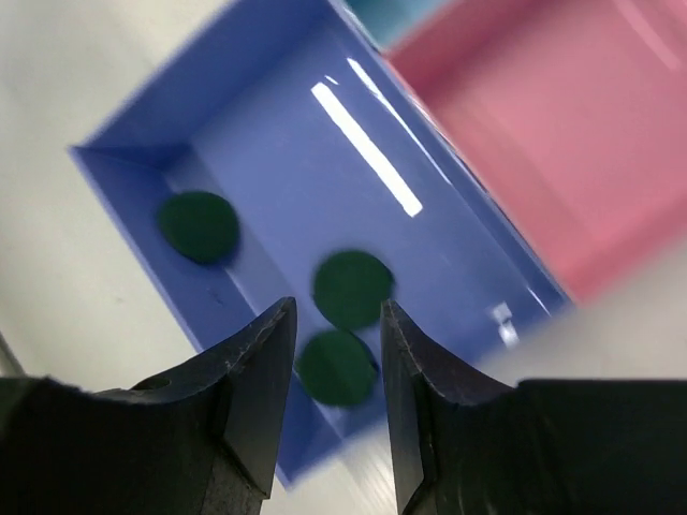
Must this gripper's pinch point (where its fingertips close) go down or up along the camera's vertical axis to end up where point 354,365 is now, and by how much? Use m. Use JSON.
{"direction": "down", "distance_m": 0.051}

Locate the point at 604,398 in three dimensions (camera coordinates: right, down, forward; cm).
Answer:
(2.0, 1.1, 3.3)

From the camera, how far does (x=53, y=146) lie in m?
0.329

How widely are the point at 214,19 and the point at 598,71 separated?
21.7 cm

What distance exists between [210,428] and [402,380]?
0.124 feet

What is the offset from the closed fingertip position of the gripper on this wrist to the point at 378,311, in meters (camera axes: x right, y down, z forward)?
(0.022, 0.017, 0.115)

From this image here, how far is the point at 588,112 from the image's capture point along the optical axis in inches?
9.52

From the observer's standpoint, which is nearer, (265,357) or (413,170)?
(265,357)

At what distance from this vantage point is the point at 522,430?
0.034m

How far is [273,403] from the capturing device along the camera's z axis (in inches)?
4.37

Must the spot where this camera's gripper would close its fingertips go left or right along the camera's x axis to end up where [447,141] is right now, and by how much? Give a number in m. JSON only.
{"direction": "right", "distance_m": 0.049}

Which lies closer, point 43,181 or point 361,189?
point 361,189

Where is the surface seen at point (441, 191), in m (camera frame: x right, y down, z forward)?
(0.055, -0.039, 0.261)

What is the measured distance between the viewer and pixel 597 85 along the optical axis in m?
0.240

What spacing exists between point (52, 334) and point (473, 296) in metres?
0.325

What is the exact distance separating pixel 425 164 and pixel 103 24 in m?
0.269

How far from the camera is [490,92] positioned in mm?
253

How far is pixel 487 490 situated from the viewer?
0.043 meters

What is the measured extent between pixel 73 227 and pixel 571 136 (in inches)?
14.13

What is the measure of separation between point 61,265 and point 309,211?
0.210 meters

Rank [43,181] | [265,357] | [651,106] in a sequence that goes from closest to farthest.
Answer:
1. [265,357]
2. [651,106]
3. [43,181]

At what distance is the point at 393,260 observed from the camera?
26.8cm

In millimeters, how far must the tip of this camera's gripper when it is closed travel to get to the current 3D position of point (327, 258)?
125

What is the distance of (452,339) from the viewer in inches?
10.24

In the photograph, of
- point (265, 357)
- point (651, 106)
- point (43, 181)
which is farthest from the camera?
point (43, 181)

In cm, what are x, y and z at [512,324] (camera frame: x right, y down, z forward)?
(9.6, 4.2, 25.2)

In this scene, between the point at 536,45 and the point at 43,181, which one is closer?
the point at 536,45
